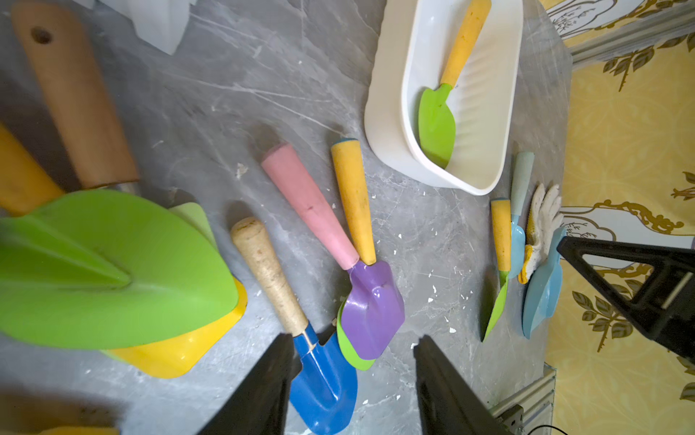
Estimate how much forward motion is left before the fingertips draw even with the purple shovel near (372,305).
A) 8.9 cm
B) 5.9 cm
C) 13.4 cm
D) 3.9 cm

A) 8.9 cm

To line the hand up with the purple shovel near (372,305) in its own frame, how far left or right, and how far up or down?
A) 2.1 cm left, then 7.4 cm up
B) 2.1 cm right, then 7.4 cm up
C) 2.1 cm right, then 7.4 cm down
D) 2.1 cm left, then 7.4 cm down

C) 2.1 cm right, then 7.4 cm down

